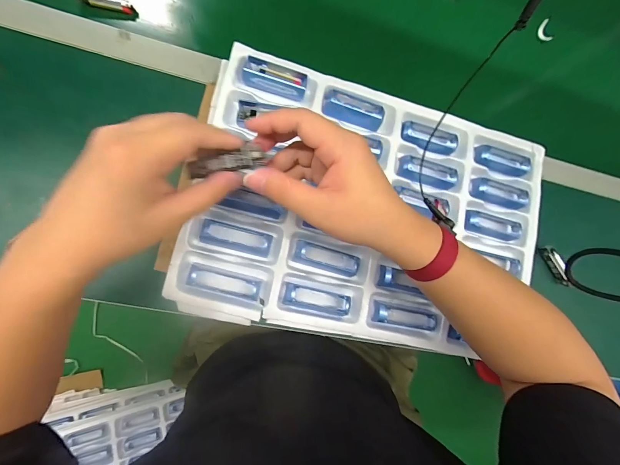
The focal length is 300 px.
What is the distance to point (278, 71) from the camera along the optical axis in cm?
37.6

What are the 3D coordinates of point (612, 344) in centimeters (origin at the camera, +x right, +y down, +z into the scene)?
(58.1, 21.6, 57.4)

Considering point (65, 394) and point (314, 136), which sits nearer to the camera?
point (314, 136)

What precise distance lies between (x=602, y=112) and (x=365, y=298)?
80.7 cm

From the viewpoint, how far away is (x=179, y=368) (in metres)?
0.520

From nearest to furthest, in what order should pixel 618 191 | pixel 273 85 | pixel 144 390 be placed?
pixel 273 85 < pixel 618 191 < pixel 144 390

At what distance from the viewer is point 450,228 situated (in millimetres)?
268

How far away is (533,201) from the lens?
0.433 metres

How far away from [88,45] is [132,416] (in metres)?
0.851

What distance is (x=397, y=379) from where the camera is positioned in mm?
535

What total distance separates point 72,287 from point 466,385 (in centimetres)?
107.5

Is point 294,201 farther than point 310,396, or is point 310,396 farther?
point 310,396

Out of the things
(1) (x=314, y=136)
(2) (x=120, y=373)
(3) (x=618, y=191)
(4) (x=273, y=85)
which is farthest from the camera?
(2) (x=120, y=373)

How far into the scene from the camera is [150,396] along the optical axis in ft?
2.822

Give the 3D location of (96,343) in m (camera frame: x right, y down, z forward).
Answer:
(-0.726, 0.378, 1.016)

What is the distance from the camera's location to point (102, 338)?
3.361 ft

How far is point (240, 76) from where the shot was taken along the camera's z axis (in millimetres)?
362

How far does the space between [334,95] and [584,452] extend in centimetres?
42.0

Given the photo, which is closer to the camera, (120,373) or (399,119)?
(399,119)

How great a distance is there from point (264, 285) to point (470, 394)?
91.3 centimetres

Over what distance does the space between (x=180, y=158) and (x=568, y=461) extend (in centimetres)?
36.0

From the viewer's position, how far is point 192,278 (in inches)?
12.51

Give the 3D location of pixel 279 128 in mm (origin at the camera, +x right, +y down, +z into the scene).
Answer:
(-23, -78, 224)
